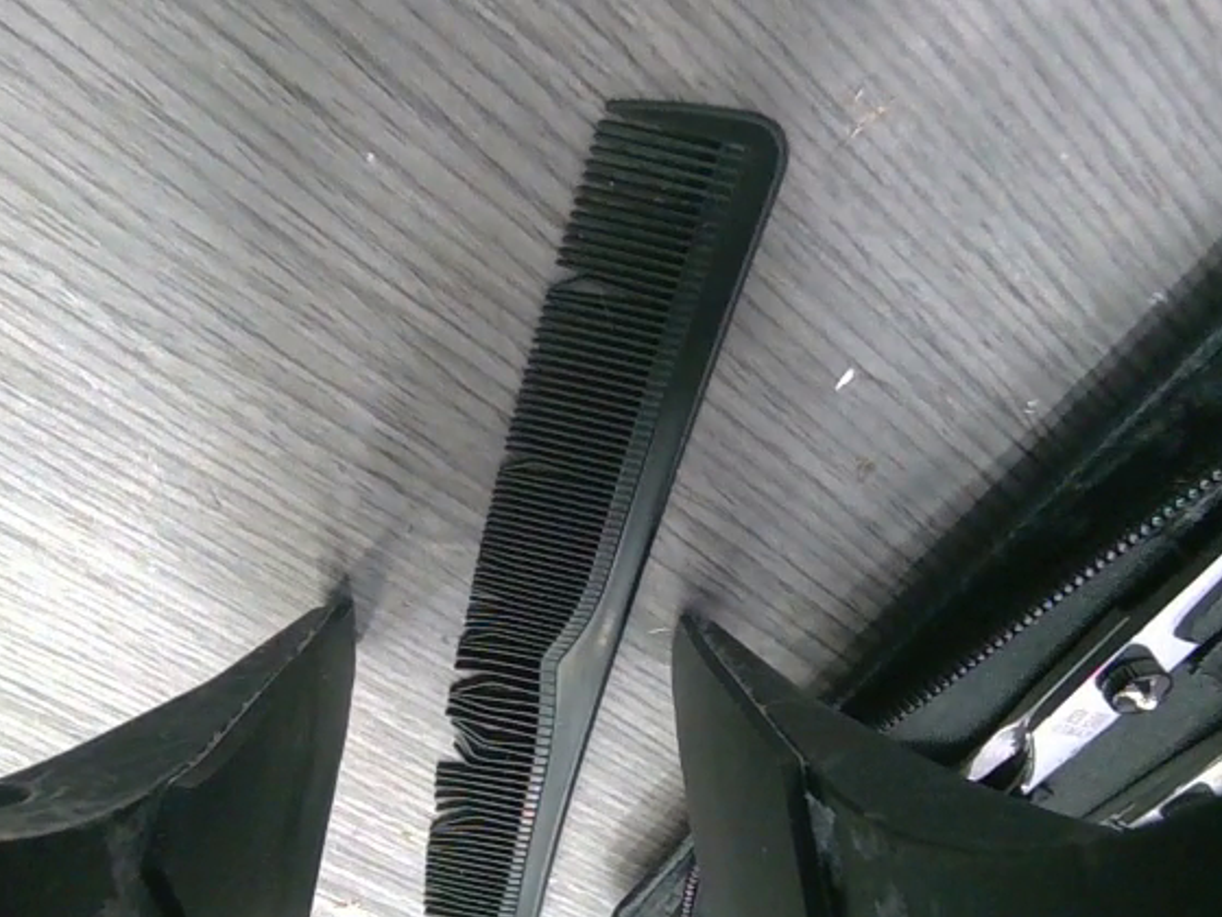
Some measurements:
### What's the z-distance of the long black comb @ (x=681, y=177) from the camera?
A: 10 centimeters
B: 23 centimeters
A

